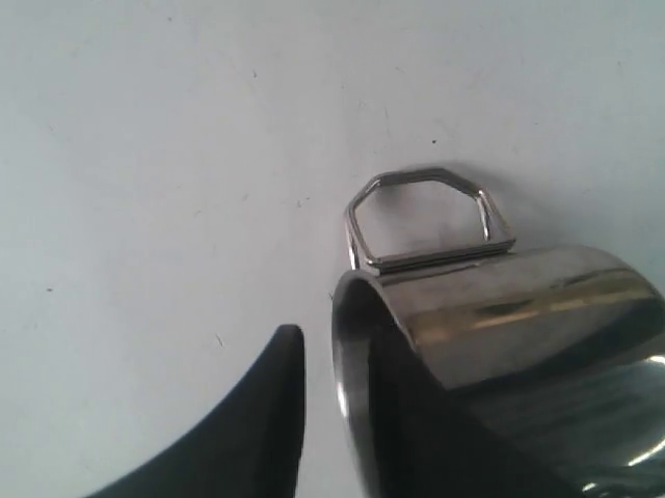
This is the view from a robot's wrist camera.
Looking at this photo, what's the depth of pixel (36, 144) (m)? Roughly is fine. -> 0.16m.
What's the z-distance of pixel (561, 448) from the camera (m)? Roughly is fine. -> 0.12m.
Checking: how far is pixel (322, 370) from pixel (36, 144) (m)? Roughly is fine. -> 0.12m.
Looking at this photo, is pixel (225, 352) or pixel (595, 135) farther from where the picture was taken? -> Pixel (595, 135).
What's the camera's distance to pixel (339, 429) (m)? Roughly is fine. -> 0.19m.
What's the depth to pixel (322, 370) (m)? Roughly is fine. -> 0.18m.
Camera distance of pixel (220, 115) (m)? Roughly is fine. -> 0.17m.
